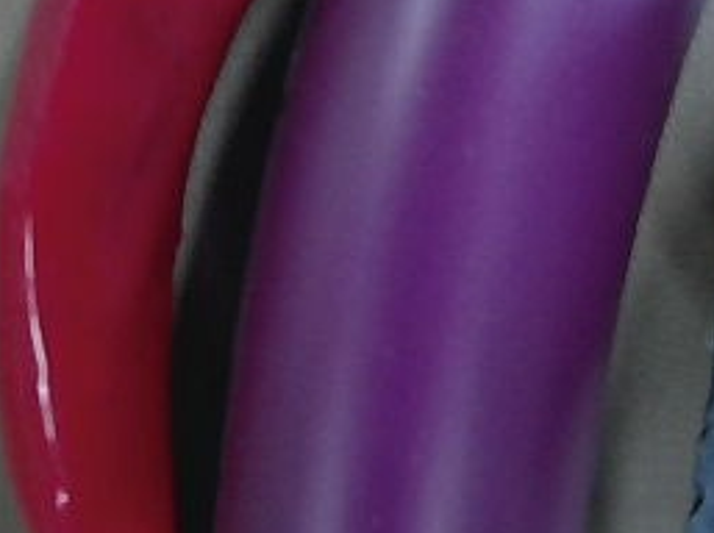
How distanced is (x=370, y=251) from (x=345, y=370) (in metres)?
0.01

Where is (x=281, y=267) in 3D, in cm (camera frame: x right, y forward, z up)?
(-0.8, 14.1, 0.0)

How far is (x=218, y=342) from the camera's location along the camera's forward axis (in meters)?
0.17

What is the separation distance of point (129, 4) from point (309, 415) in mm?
52

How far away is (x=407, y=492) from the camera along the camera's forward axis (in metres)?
0.14

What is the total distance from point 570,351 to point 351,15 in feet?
0.14

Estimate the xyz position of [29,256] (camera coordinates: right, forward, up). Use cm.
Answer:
(-3.8, 14.9, 0.1)

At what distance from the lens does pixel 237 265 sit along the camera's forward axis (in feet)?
0.55

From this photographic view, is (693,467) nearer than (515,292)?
No

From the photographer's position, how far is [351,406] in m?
0.14

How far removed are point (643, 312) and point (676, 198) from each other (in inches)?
0.61

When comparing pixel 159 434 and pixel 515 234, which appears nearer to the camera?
pixel 515 234

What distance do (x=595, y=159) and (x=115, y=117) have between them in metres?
0.06

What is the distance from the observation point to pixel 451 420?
135 mm

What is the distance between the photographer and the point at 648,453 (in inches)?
6.75

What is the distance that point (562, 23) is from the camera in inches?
5.30

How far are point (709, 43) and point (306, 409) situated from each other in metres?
0.08

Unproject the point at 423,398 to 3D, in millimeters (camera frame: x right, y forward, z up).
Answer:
(7, 135, -14)

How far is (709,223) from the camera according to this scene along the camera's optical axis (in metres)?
0.17

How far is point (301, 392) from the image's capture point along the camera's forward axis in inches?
5.43
